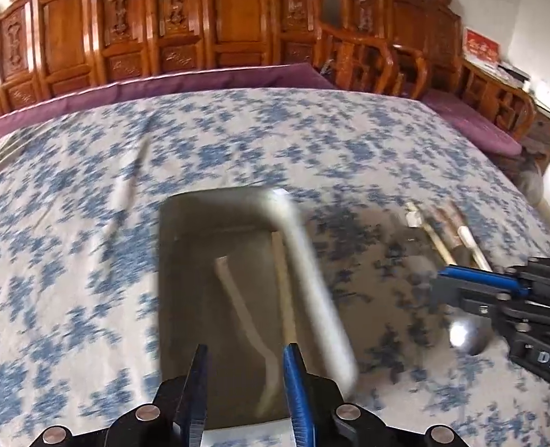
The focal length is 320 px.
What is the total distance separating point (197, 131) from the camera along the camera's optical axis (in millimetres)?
491

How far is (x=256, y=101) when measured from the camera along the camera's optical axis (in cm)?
60.5

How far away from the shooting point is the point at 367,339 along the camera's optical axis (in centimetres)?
25.1

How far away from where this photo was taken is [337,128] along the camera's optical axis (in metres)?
0.545

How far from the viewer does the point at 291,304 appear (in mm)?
269

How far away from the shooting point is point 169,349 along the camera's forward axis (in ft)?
0.715

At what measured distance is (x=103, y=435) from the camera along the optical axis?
0.200 feet

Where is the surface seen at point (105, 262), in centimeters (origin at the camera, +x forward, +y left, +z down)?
(28.5, 17.2, 3.5)

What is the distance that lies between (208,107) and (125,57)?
0.801m

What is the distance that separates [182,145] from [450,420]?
0.480 m

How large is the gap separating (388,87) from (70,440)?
97.2 centimetres

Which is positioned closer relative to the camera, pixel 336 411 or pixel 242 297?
pixel 336 411

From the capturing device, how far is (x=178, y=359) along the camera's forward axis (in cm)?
22.1

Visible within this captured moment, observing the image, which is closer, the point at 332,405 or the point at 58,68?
the point at 332,405

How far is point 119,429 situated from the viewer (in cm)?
5.9

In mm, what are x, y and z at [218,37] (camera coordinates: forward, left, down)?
(1100, 204, -760)

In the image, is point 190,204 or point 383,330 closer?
point 383,330

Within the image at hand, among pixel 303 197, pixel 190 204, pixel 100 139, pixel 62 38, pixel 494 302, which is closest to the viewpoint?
pixel 494 302

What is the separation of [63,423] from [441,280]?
0.291m

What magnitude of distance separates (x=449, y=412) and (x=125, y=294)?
1.019ft

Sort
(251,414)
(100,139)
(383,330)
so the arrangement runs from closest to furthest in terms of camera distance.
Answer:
(251,414), (383,330), (100,139)

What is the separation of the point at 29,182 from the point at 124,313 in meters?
0.322

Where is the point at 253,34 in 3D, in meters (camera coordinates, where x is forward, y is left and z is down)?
(1.124, 0.069, -0.784)
